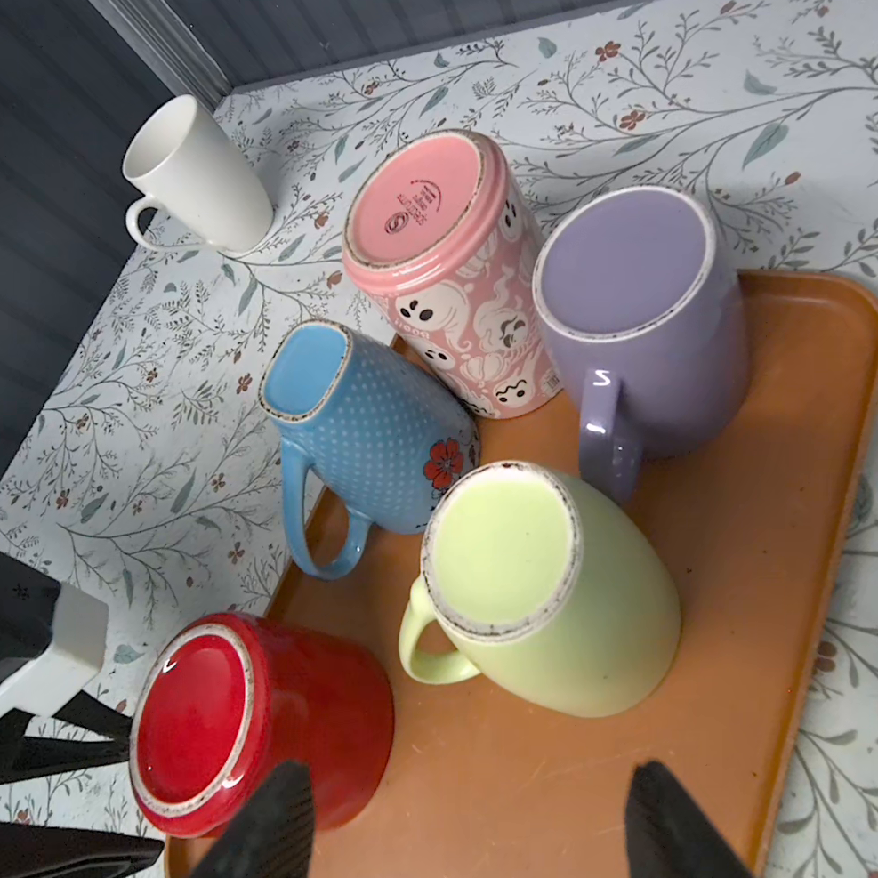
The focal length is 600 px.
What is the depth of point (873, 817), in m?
0.208
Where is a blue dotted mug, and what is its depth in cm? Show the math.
Position in the image: (373, 426)
Opposite edges: (284, 519), (411, 364)
Span in the image = sqrt((411 - 284)^2 + (519 - 364)^2) = 200 px
True span ≈ 9.5 cm
Depth = focal length * true span / span in the image = 600 * 9.5 / 200 = 28.5 cm
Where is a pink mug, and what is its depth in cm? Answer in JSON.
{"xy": [444, 237], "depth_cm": 24.4}
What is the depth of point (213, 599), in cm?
39.6
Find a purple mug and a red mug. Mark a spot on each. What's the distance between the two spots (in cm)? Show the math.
Purple mug: pixel (634, 285), depth ≈ 23.4 cm
Red mug: pixel (261, 693), depth ≈ 24.0 cm
Offset in the image plane ≈ 21.2 cm
Depth offset = 24.0 - 23.4 = 0.6 cm
Total distance = sqrt(offset in the image plane^2 + depth offset^2) = sqrt(21.2^2 + 0.6^2) = 21.2 cm
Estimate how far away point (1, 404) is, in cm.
65.0
